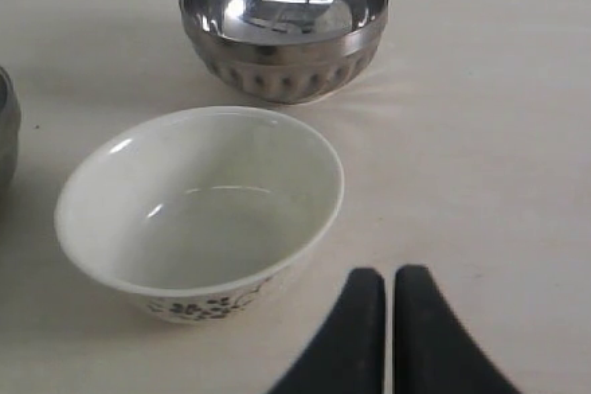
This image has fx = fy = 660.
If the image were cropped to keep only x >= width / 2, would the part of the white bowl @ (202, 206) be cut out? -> Yes.
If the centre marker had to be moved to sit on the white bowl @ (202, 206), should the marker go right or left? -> Left.
